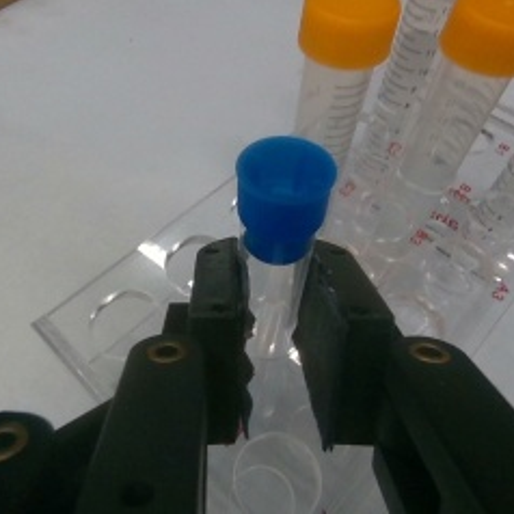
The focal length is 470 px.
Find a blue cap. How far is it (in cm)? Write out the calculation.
Position in the image: (286, 167)
Edge pixels: (238, 200), (327, 200)
Size in the image = 327 − 238 = 89 px
True size ≈ 1.2 cm
Depth = focal length × true size ÷ size in the image = 470 × 1.2 ÷ 89 = 6.3 cm
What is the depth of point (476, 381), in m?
0.064
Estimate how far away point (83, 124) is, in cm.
25.5
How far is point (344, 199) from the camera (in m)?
0.139
